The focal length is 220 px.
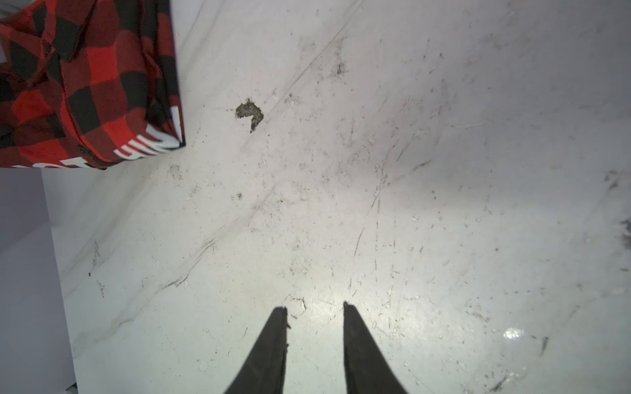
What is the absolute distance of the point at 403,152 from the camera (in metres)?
0.150

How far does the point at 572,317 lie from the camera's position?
12.1cm

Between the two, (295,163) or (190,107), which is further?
(190,107)

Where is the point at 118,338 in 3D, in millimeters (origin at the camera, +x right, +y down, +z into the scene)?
(-306, 216, 348)

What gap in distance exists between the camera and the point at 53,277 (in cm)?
44.3

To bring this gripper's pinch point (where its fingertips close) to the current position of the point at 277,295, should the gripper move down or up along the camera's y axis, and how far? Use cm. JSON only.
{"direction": "down", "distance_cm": 4.0}

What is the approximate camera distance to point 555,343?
125mm

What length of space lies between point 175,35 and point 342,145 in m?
0.218

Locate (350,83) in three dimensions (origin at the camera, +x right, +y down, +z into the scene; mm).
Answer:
(28, -74, 161)

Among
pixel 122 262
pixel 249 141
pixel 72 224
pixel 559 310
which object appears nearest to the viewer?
pixel 559 310

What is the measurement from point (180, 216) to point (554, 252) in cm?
31.7

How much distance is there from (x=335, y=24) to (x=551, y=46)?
0.126m

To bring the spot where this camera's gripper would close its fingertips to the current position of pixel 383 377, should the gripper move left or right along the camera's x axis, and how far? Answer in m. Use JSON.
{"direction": "right", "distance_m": 0.020}

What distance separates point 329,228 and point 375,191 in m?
0.046

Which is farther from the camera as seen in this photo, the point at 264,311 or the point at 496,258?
the point at 264,311

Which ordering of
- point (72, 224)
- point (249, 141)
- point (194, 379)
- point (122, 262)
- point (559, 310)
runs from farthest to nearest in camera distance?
point (72, 224) → point (122, 262) → point (194, 379) → point (249, 141) → point (559, 310)

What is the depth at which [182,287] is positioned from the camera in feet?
0.872

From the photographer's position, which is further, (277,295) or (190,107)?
(190,107)

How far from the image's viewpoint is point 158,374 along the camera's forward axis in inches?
12.05

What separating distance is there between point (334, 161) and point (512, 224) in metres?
0.116

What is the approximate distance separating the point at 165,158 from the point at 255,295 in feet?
0.594

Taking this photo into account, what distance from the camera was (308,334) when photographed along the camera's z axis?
19.5 cm

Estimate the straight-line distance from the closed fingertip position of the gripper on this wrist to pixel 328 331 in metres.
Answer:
0.111

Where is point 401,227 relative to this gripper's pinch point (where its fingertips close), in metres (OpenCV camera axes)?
(0.063, -0.027, 0.061)

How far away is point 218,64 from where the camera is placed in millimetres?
213

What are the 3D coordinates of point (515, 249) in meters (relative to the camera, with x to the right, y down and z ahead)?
(0.119, 0.032, 0.129)

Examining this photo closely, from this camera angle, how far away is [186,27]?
0.226 metres
